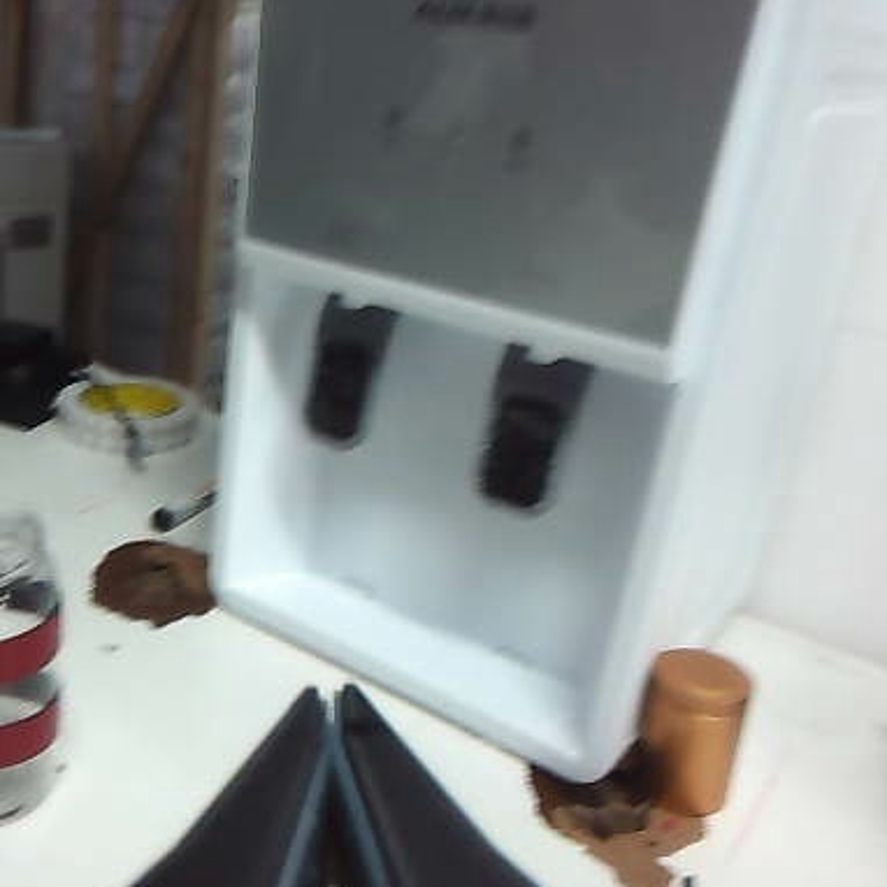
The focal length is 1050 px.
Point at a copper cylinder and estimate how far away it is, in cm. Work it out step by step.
Pixel: (697, 688)
Edge pixels: (671, 809), (707, 653)
Span in the image = √((707 − 671)² + (809 − 653)²) = 160 px
True span ≈ 7.7 cm
Distance from the camera = focal length × true span ÷ span in the image = 1050 × 7.7 ÷ 160 = 50.5 cm
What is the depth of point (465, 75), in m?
0.439
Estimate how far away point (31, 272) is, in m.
2.314
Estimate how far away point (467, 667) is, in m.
0.565
